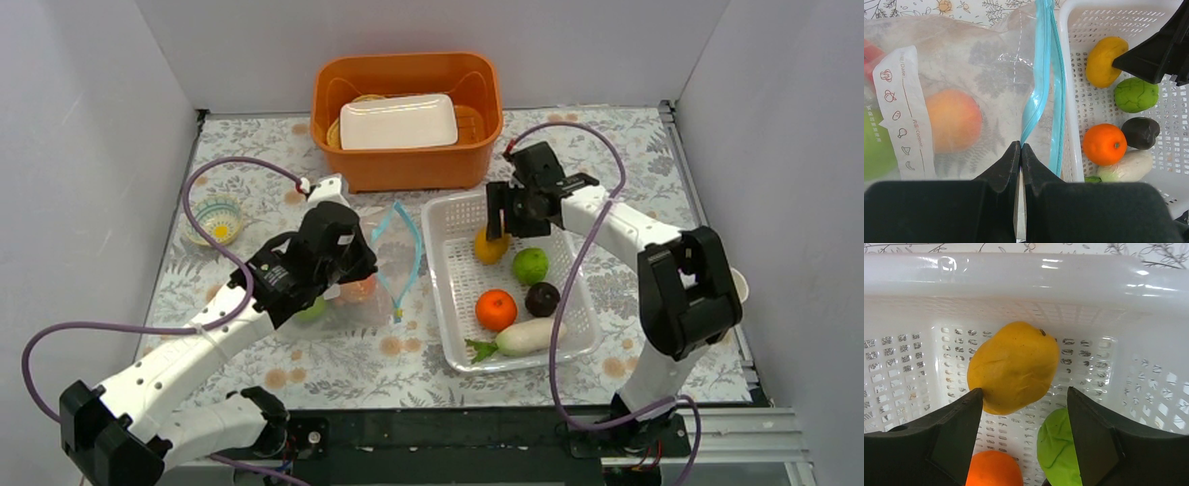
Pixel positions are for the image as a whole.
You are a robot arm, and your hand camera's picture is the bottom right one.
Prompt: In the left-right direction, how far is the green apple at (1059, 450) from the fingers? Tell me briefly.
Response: My estimate is 3 cm right.

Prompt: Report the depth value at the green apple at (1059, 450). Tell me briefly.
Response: Depth: 15 cm.

